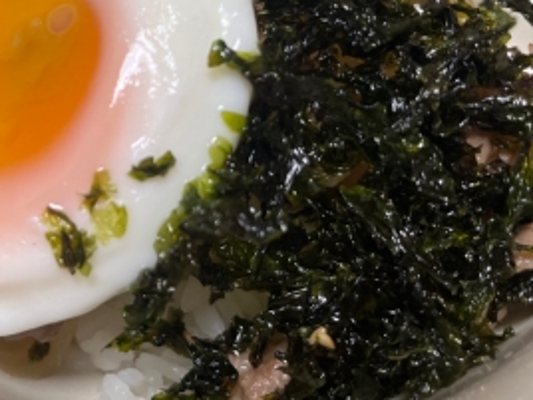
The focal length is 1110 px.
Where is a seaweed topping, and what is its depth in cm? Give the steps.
Location: (68, 241)
Edges: (46, 207), (88, 273)
Apparent size = √((88 − 46)² + (273 − 207)²) = 78 px
Physical size ≈ 1.2 cm
Depth = focal length × physical size / apparent size = 1110 × 1.2 / 78 = 17.1 cm
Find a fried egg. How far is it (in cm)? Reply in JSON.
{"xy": [28, 54], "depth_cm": 17.6}
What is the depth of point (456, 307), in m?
0.162
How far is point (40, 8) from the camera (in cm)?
17.9
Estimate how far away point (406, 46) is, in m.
0.171
